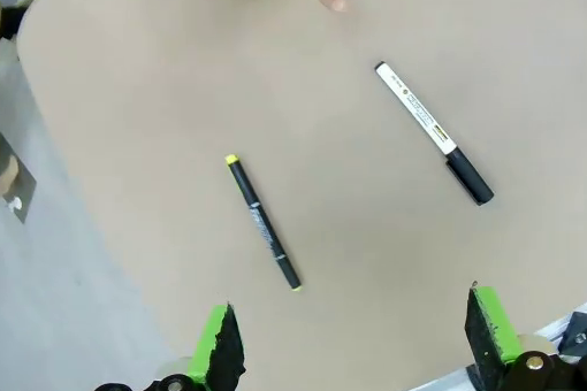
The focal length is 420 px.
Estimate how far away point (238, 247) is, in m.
0.378
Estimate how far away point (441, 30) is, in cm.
30.2
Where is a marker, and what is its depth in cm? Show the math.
Position in the image: (457, 161)
Opposite edges: (379, 63), (487, 200)
Span in the image = √((487 - 379)² + (200 - 63)²) = 174 px
True span ≈ 13.7 cm
Distance = focal length · true span / span in the image = 420 · 13.7 / 174 = 33.1 cm
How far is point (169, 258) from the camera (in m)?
0.399
